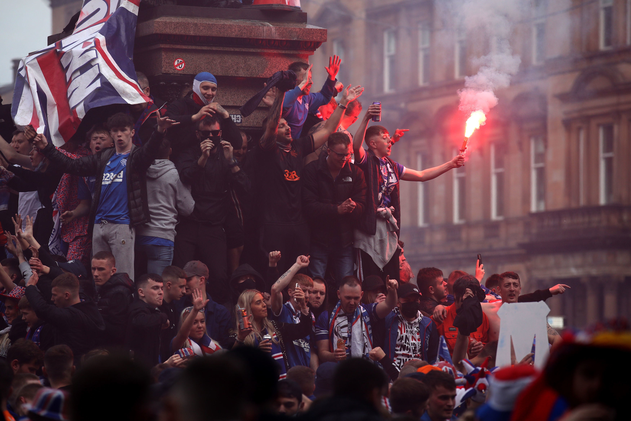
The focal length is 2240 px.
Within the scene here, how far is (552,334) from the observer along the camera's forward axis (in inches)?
724

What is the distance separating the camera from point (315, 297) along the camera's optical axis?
736 inches

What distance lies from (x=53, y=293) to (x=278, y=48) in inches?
237

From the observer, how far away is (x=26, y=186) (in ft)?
67.2

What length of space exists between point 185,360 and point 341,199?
5215mm

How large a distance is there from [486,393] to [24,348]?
3.22 metres

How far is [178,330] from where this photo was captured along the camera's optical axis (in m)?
17.1

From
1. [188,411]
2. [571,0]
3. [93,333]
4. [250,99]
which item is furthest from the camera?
[571,0]

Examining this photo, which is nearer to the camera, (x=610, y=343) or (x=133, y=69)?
(x=610, y=343)

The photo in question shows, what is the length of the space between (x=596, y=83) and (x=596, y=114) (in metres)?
1.11

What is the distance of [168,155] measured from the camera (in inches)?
795

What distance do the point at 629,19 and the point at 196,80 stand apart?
5146cm

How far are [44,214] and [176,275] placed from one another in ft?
12.5

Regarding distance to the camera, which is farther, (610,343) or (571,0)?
(571,0)

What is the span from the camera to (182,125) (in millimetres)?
20078

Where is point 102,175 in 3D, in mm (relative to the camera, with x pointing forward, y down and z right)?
(19078, -296, -1816)

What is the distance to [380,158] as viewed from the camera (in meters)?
20.8

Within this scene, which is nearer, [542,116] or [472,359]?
[472,359]

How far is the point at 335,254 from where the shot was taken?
67.1 ft

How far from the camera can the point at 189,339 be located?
1687cm

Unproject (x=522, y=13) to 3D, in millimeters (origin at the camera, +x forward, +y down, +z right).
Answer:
(70312, -6168, 6477)

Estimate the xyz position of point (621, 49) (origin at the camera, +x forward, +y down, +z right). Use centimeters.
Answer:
(7112, -510, 971)

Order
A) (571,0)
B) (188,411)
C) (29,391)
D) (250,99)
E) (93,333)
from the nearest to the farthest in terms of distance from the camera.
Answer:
(188,411) < (29,391) < (93,333) < (250,99) < (571,0)
